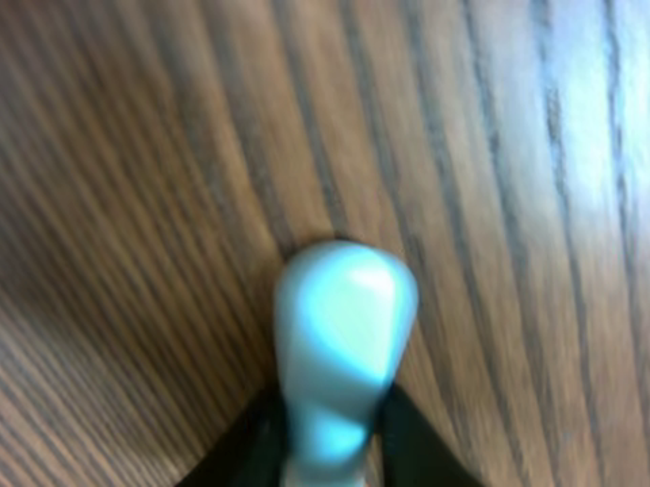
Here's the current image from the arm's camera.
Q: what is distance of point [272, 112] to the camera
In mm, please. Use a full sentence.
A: Looking through the camera, point [272, 112] is about 71 mm away.
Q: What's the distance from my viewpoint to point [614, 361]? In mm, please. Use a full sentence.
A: The scene depth at point [614, 361] is 96 mm.
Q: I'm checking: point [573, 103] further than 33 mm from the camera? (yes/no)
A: Yes
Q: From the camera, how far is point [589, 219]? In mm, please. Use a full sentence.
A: As far as I can tell, point [589, 219] is 82 mm from the camera.
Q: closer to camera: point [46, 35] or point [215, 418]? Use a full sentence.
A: Between point [46, 35] and point [215, 418], the one closer to the camera is point [46, 35].
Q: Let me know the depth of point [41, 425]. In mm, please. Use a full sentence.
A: Point [41, 425] is at a depth of 92 mm.
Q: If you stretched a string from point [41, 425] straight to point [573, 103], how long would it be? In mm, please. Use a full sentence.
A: Going straight from point [41, 425] to point [573, 103] covers 121 mm.
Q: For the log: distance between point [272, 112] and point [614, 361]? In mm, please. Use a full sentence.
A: From point [272, 112] to point [614, 361] it is 90 mm.
